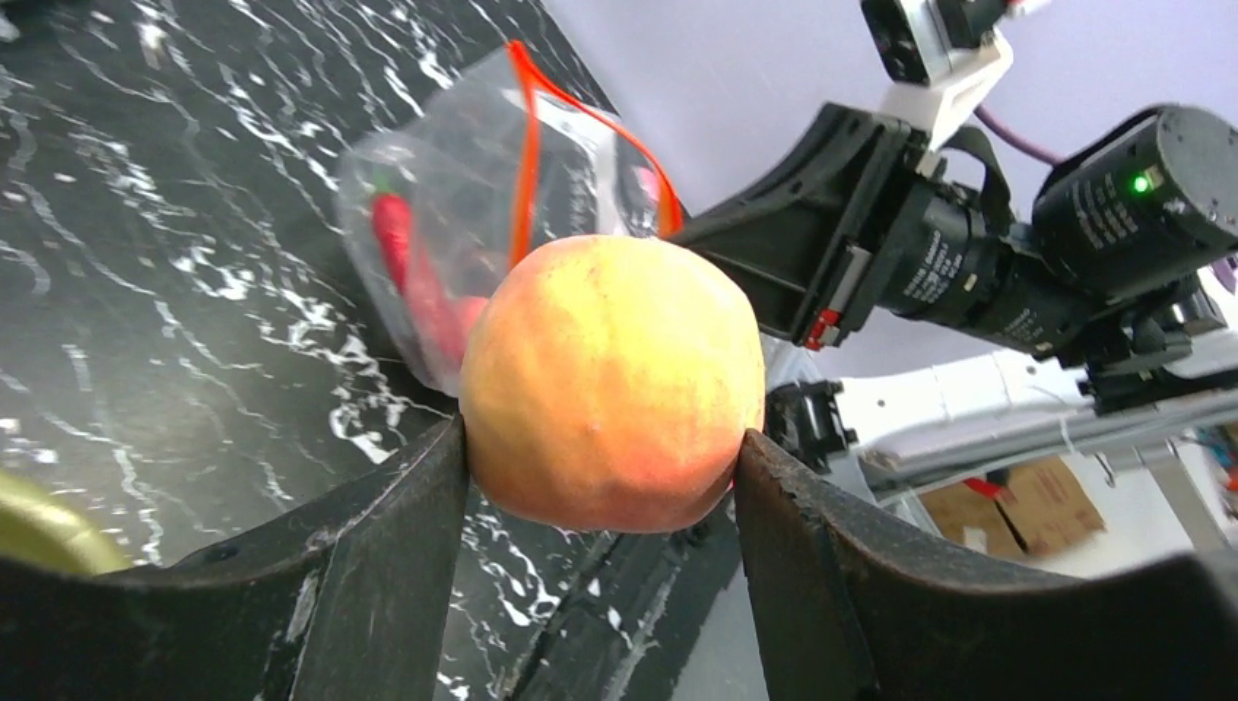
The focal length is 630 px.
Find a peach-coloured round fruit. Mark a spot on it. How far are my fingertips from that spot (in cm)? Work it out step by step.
Where the fingertips would meet: at (599, 436), depth: about 14.9 cm
Peach-coloured round fruit: at (613, 383), depth: about 12.3 cm
Forward = object depth - fingertip depth = 12.3 - 14.9 = -2.6 cm
Right of the fingertips: about 0.3 cm
Down from the fingertips: about -1.4 cm
Total distance = sqrt(forward^2 + right^2 + down^2) = sqrt((-2.6)^2 + 0.3^2 + (-1.4)^2) = 3.0 cm
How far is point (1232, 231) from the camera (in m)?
0.211
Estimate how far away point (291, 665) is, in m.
0.067
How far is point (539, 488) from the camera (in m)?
0.128
